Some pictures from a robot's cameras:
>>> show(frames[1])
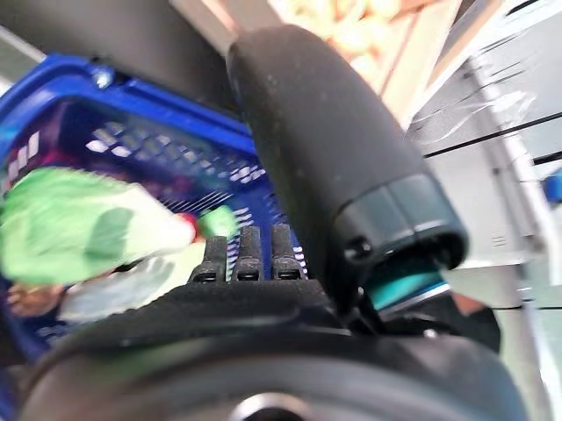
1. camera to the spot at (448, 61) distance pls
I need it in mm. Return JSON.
{"result_mm": 395}
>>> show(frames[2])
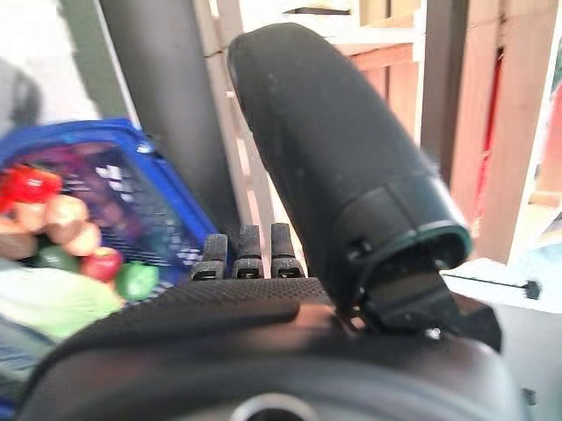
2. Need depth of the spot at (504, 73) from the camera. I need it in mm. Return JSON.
{"result_mm": 416}
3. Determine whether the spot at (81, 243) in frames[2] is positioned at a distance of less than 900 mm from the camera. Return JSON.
{"result": true}
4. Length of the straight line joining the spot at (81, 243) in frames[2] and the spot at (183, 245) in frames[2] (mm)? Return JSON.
{"result_mm": 136}
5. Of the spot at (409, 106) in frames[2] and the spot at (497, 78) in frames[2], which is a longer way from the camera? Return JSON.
{"result": "spot at (409, 106) in frames[2]"}
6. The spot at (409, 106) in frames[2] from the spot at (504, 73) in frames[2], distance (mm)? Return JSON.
{"result_mm": 120}
